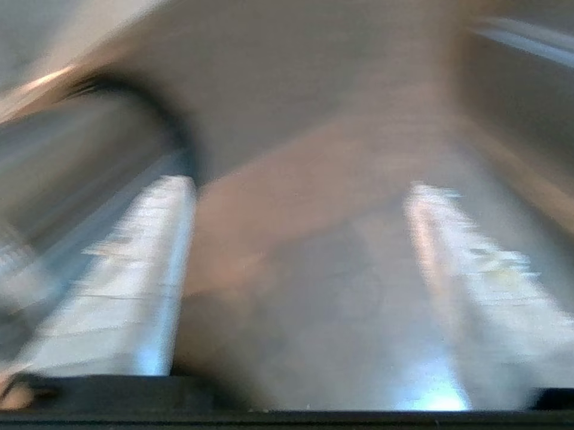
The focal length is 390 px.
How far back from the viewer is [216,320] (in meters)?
0.688

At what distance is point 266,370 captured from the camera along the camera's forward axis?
71.2 cm

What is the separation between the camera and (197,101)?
52.1 cm

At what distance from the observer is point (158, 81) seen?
51.5 cm

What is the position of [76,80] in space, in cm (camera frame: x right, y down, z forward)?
(-29.6, -18.9, 52.7)

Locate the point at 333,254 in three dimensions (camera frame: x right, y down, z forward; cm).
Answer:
(7.1, 6.1, 60.3)

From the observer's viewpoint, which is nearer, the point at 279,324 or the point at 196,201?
the point at 196,201

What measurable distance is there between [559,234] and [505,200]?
3.31 inches

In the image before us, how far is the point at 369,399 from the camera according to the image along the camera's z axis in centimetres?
68.2

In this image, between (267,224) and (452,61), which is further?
(267,224)

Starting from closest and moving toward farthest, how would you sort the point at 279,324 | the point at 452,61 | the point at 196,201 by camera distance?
the point at 452,61 → the point at 196,201 → the point at 279,324

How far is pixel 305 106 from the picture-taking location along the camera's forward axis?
50.8 centimetres

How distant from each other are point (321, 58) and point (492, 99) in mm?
220

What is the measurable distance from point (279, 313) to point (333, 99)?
1.198 ft

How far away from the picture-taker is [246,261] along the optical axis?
0.624m

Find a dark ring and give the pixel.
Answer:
[180, 131]

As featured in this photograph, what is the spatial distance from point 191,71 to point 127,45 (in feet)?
0.297

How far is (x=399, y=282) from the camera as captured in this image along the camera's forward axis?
23.99 inches
